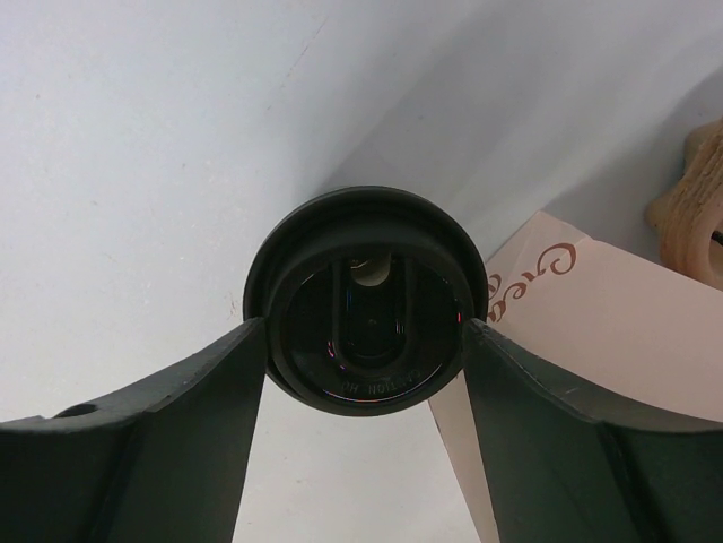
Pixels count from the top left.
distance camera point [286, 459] The depth is 29.5 centimetres.
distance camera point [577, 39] The depth is 21.6 centimetres.
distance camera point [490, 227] The depth is 24.7 centimetres.
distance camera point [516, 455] The depth is 9.6 centimetres.
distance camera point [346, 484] The depth is 30.7 centimetres.
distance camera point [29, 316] The depth is 24.3 centimetres.
